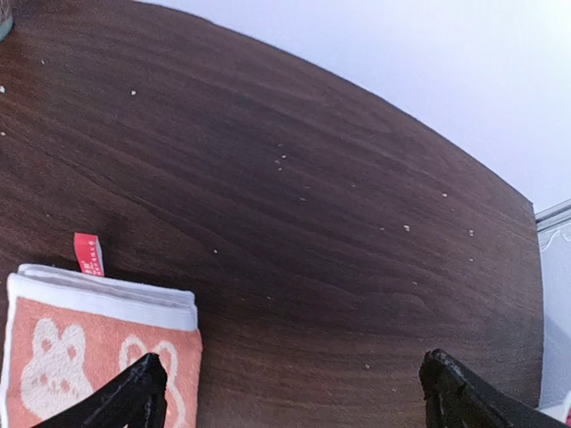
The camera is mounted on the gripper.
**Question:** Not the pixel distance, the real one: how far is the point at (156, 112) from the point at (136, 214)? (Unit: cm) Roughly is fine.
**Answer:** My estimate is 9 centimetres.

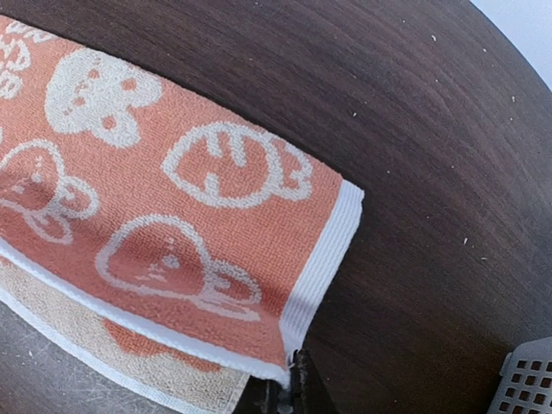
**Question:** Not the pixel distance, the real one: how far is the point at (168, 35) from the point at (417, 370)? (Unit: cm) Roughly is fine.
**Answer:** My estimate is 24 centimetres.

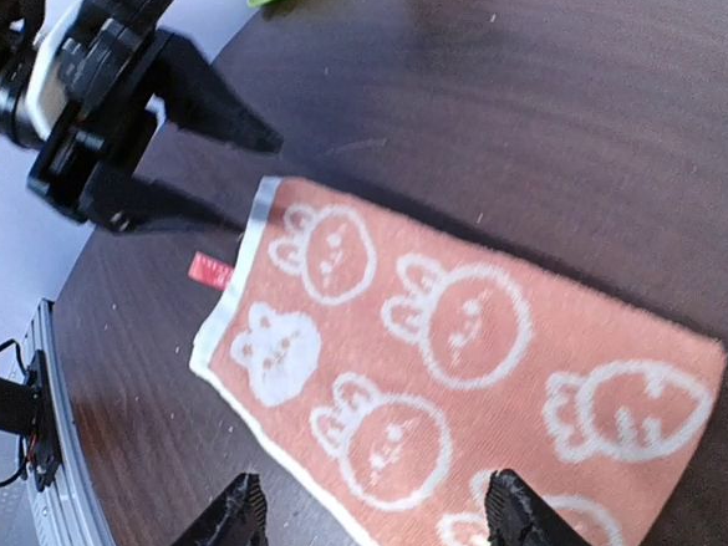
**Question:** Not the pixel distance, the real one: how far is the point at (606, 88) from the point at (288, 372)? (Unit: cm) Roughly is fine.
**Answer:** My estimate is 22 centimetres.

